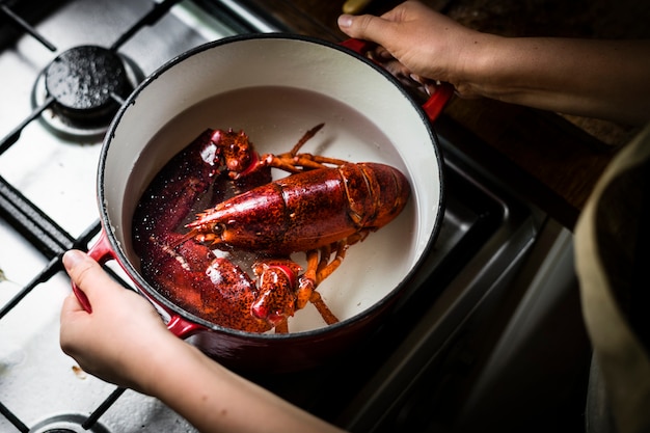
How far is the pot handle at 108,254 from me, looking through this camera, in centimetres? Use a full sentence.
The pot handle at 108,254 is at a depth of 70.8 centimetres.
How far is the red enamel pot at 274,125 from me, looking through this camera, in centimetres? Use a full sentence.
The red enamel pot at 274,125 is at a depth of 87.5 centimetres.
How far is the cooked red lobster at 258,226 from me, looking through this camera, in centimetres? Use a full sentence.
The cooked red lobster at 258,226 is at a depth of 85.4 centimetres.
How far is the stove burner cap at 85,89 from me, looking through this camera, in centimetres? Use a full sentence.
The stove burner cap at 85,89 is at a depth of 83.0 centimetres.
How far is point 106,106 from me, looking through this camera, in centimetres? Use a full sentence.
Point 106,106 is at a depth of 83.0 centimetres.
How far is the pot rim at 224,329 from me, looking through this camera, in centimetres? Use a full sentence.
The pot rim at 224,329 is at a depth of 66.3 centimetres.
